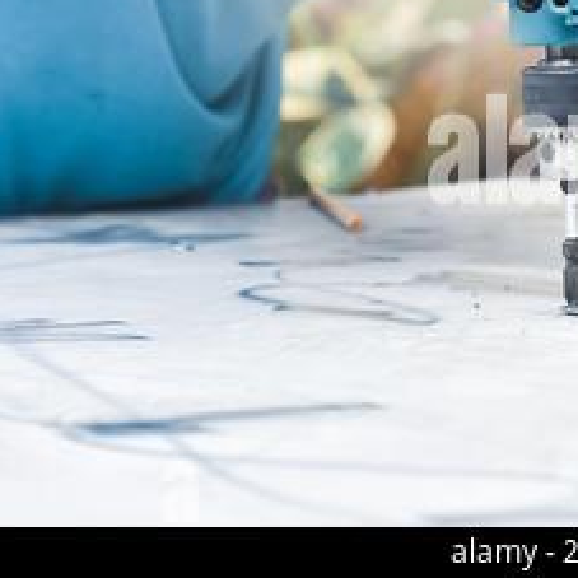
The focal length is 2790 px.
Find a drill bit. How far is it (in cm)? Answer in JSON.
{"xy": [574, 253], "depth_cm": 116.6}
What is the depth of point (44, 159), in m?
1.475
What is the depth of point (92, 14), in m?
1.439
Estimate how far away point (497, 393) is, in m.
1.040
